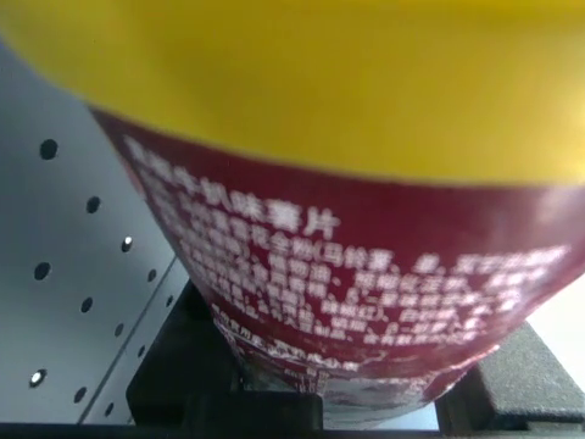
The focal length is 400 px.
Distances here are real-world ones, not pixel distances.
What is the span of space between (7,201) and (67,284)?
36 mm

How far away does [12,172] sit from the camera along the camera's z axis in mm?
97

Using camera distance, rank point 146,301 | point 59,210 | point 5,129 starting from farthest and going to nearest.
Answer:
point 146,301 > point 59,210 > point 5,129

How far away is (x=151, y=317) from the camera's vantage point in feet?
0.580

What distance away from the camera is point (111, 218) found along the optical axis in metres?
0.136

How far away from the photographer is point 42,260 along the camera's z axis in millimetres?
112

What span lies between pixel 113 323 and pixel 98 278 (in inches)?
0.98

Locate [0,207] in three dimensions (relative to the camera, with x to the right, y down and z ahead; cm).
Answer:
(-7.0, -0.3, 9.7)

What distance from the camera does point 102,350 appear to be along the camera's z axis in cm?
14.8

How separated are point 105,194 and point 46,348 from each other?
50mm

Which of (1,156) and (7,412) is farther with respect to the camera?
(7,412)

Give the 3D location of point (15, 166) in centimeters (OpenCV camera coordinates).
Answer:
(-6.7, -1.3, 9.8)

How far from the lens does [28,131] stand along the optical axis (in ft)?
0.324

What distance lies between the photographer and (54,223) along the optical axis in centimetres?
11.3

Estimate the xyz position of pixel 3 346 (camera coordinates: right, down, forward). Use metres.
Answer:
(-0.077, 0.034, 0.106)

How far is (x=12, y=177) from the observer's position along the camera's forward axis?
9.8cm

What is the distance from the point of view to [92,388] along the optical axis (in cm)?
14.7

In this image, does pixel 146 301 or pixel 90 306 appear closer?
pixel 90 306

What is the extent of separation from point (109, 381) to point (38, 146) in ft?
0.326

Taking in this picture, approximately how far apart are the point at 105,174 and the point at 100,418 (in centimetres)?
10.1

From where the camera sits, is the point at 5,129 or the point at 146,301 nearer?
the point at 5,129

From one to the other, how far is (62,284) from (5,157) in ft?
0.144

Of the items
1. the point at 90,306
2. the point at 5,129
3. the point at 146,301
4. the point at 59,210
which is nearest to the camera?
the point at 5,129
